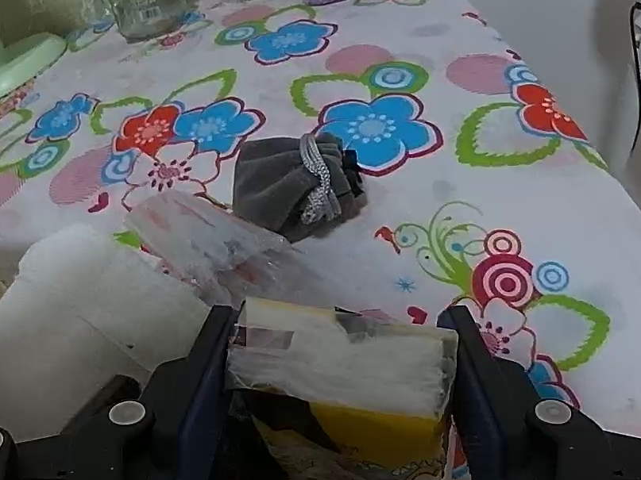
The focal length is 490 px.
Q1. With one ping from a sonar on the camera, would it pick up the echo off the grey pouch before the one off the yellow tissue pack?
A1. No.

Q2. If the photo were read like a map with north at the top, which of the yellow tissue pack or the grey pouch would be further north?
A2. The grey pouch.

